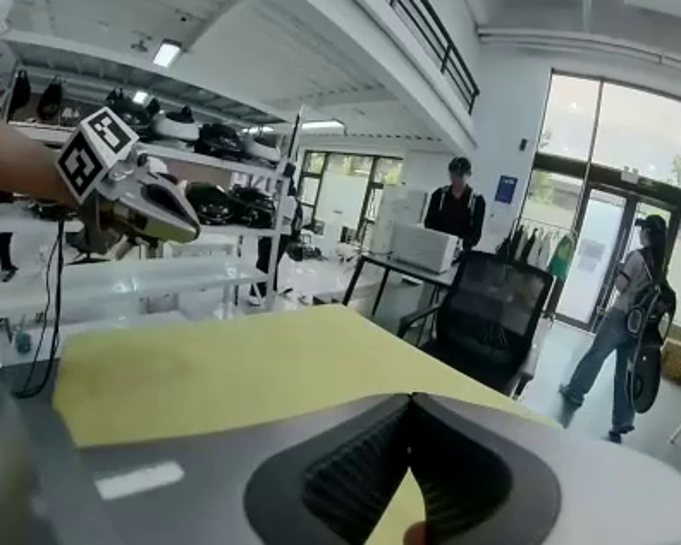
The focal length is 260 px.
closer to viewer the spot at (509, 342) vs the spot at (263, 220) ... The spot at (509, 342).
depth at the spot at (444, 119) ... 2.86 m.
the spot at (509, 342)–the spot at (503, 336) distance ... 0.05 m.
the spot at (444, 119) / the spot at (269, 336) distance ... 3.40 m.
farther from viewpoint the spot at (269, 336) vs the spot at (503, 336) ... The spot at (503, 336).
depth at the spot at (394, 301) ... 3.51 m.
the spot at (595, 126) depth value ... 2.45 m.
